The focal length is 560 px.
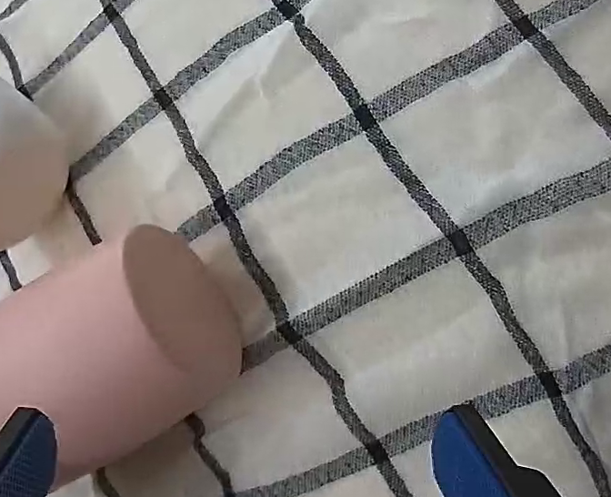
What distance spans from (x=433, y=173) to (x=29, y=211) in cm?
15.3

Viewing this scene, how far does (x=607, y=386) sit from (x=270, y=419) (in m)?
0.112

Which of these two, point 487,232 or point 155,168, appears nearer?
point 487,232

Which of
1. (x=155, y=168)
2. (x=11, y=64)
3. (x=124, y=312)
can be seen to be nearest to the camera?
(x=124, y=312)

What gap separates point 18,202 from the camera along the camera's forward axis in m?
0.196

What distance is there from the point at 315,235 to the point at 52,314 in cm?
8.6

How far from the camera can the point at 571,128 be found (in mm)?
151

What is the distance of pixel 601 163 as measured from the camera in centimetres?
14.8

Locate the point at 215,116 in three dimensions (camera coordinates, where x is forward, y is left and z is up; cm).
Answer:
(19.7, 3.2, 4.8)

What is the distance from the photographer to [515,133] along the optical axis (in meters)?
0.158

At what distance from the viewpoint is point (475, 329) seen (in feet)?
0.530

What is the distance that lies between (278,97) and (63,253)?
11.7cm

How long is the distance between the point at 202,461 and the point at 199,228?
0.283 ft

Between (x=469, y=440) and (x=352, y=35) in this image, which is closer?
(x=469, y=440)

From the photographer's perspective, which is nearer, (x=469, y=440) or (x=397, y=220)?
(x=469, y=440)

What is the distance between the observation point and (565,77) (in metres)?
0.151

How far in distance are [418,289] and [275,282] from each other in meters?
0.048

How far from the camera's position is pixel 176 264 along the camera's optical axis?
0.174 metres

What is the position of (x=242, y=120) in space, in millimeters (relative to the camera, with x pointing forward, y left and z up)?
(193, 22, 45)

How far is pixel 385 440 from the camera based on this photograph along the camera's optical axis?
0.562 ft

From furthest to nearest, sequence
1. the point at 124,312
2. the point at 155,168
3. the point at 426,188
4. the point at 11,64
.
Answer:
1. the point at 11,64
2. the point at 155,168
3. the point at 426,188
4. the point at 124,312

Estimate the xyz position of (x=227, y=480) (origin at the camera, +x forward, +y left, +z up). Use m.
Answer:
(0.192, 0.027, -0.085)

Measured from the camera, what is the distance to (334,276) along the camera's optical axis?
0.587 feet
